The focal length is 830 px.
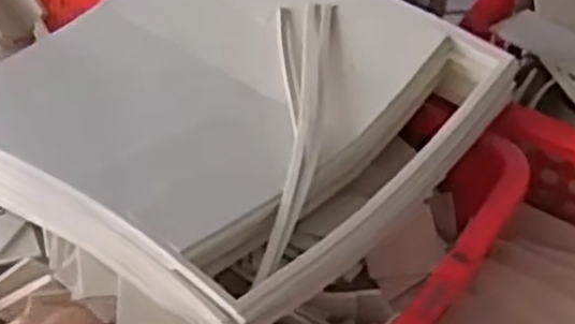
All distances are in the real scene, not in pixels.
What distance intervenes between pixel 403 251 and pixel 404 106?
96 mm

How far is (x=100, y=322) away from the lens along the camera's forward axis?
1.474ft

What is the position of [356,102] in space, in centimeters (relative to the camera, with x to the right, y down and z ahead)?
(4.4, -3.8, 55.0)

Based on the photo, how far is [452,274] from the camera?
0.478m

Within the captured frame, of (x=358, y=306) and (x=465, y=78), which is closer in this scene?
(x=358, y=306)

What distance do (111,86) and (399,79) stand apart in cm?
19.1

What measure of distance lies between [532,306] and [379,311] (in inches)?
5.29

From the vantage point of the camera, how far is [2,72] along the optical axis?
21.50 inches

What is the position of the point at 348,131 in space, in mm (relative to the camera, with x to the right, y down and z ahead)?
(37, -19, 529)

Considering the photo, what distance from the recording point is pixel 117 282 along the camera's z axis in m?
0.449

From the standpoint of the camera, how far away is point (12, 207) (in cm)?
50.3

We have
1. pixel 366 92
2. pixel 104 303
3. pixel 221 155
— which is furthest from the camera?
pixel 366 92

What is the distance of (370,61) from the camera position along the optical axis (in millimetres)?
571

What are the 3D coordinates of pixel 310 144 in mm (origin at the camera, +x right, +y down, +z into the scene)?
(13, -10, 506)

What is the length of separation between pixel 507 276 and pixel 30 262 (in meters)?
0.317

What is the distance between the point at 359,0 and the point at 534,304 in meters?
0.239

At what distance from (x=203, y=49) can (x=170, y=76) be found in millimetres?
35

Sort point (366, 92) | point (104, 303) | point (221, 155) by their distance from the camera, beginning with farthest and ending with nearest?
point (366, 92) > point (221, 155) > point (104, 303)

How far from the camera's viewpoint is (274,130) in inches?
20.25

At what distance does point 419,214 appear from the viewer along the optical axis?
21.81 inches

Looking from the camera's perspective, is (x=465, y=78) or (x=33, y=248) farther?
(x=465, y=78)

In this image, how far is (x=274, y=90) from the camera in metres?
0.547
